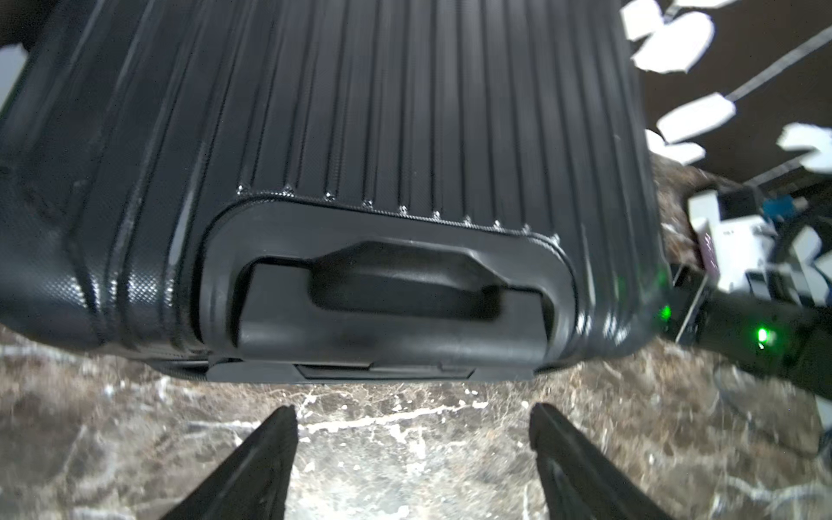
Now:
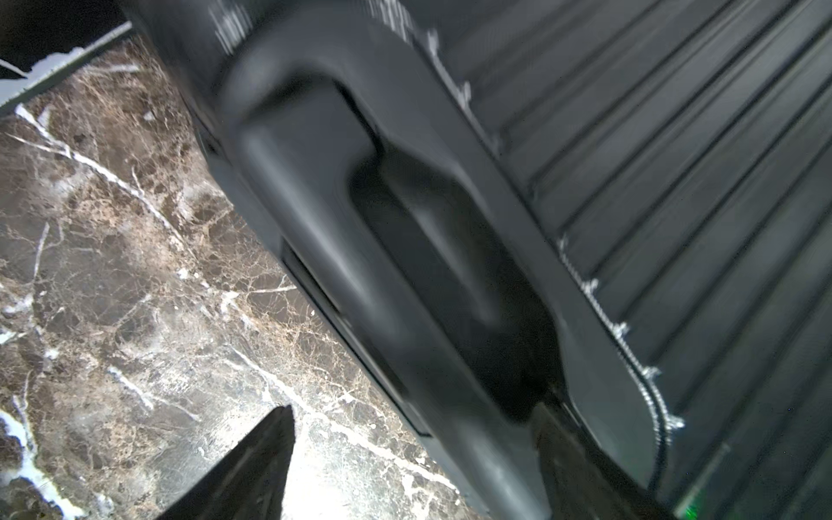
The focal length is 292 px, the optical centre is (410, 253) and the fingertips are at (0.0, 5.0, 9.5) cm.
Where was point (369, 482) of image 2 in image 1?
[364, 452]
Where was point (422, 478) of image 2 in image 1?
[406, 420]
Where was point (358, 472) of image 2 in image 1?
[350, 451]
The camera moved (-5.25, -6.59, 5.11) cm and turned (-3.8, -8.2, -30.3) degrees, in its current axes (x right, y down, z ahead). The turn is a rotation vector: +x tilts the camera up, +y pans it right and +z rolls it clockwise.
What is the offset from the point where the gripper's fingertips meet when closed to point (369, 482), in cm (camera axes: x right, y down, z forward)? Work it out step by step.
Same point in image 1: (364, 452)
Lens distortion: small
Without the rotation = (364, 452) rotated by (3.8, 8.2, 30.3) degrees = (323, 384)
Disparity in y = 384 − 482 = -98 px
Pixels from centre = 384 − 253 = 131 px
Depth = (focal length × move down − pixels from centre × move ahead) ÷ disparity = (292 × (-6.59) − 131 × 5.11) ÷ (-98) = (-1924.28 − 669.41) ÷ (-98) = -2593.69 ÷ (-98) = 26.5 cm
Right of the camera ≈ -3.7 cm
Down from the camera ≈ 19.5 cm
Offset = (right, down, depth) − fingertips = (-3.7, 19.5, 26.5) − (0.0, 5.0, 9.5) = (-3.7, 14.5, 17.0) cm
Would the fingertips close on that exact spot? no
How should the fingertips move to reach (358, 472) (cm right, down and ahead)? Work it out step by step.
Same point in image 1: (350, 451)
Lens distortion: small
Without the rotation = (350, 451) rotated by (3.8, 8.2, 30.3) degrees = (313, 376)
Disparity in y = 376 − 472 = -96 px
Pixels from centre = 376 − 253 = 123 px
Depth = (focal length × move down − pixels from centre × move ahead) ÷ disparity = (292 × (-6.59) − 123 × 5.11) ÷ (-96) = (-1924.28 − 628.53) ÷ (-96) = -2552.81 ÷ (-96) = 26.6 cm
Right of the camera ≈ -4.8 cm
Down from the camera ≈ 18.8 cm
Offset = (right, down, depth) − fingertips = (-4.8, 18.8, 26.6) − (0.0, 5.0, 9.5) = (-4.8, 13.8, 17.1) cm
Would the fingertips close on that exact spot? no
